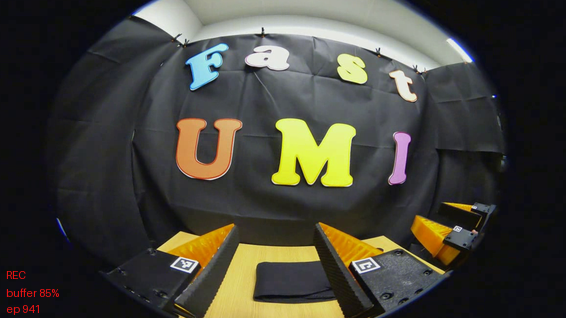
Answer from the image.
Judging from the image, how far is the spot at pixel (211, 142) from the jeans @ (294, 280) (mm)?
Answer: roughly 686 mm
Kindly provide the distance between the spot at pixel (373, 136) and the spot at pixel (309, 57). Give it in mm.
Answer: About 564 mm.
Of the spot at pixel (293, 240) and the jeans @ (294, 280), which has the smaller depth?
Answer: The jeans @ (294, 280) are closest.
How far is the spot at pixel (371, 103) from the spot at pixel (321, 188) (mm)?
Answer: Roughly 525 mm in a straight line.
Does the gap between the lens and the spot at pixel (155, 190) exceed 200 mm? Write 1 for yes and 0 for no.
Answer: 1
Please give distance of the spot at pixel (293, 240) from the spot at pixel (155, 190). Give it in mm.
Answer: Somewhere around 711 mm.
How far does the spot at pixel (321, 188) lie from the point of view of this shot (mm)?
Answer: Depth: 610 mm.
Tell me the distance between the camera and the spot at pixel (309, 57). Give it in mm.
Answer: Somewhere near 650 mm.
